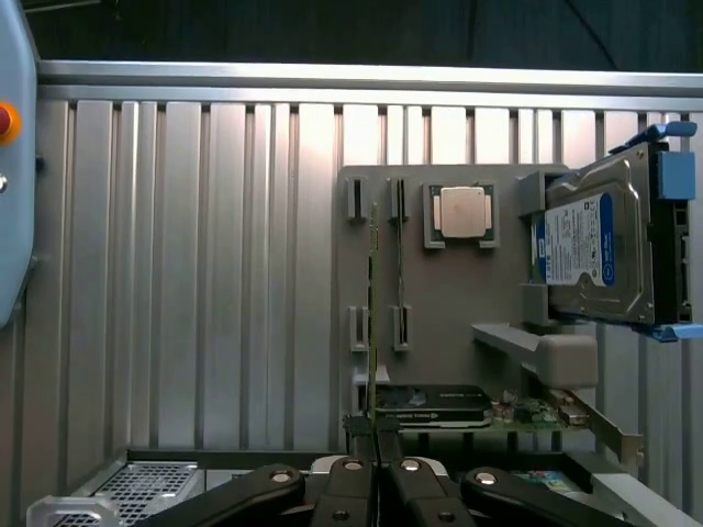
- Distance (point (170, 317), the blue-labelled hard drive seen at (599, 247)) (cm): 34.0
- Distance (the tray seen at (450, 331), point (398, 396)) (cm): 8.4
- Distance (point (483, 294), point (688, 237)) (cm): 16.5
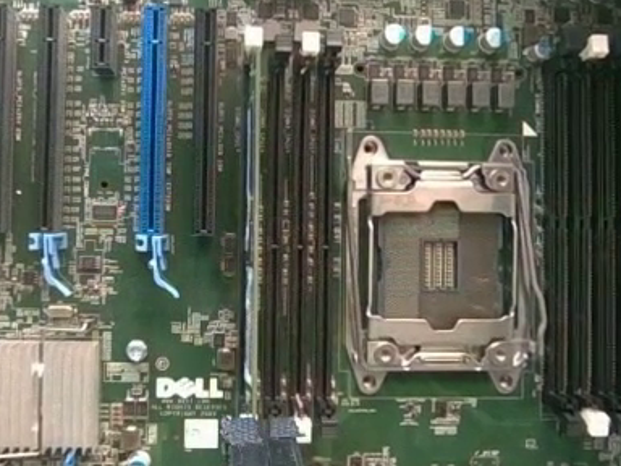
- Distance (the motherboard seen at (118, 372), the empty processor socket seen at (440, 269)) (cm): 13.7
- Distance (the white latches seen at (311, 41), point (542, 361)) (cm): 16.2
- Distance (point (71, 439), point (460, 193)) (cm): 18.2
